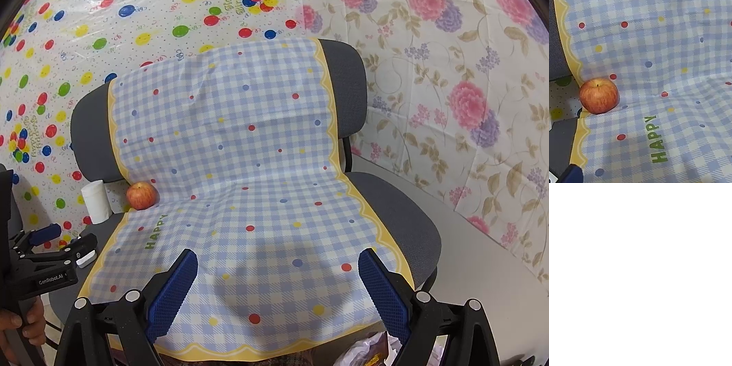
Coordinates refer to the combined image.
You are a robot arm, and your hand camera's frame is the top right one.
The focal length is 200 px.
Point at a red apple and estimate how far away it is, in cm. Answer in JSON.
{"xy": [599, 95], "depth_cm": 37.9}
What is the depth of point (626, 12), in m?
0.341
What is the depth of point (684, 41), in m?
0.404
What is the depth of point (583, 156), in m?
0.315
